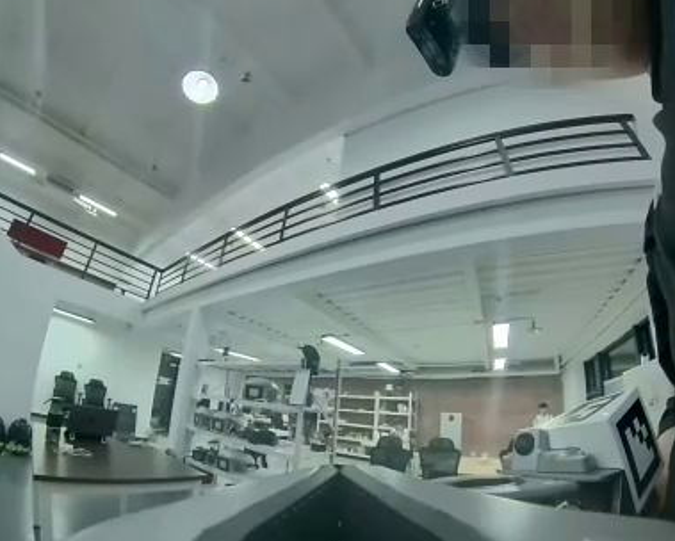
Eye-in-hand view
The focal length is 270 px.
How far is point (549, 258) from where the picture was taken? 212.9 cm.
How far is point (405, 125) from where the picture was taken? 370.8 cm.
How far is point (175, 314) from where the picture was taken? 417.3 cm.
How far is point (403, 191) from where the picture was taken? 289.5 cm.
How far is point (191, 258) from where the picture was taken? 479.0 cm.
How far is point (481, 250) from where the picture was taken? 188.0 cm.
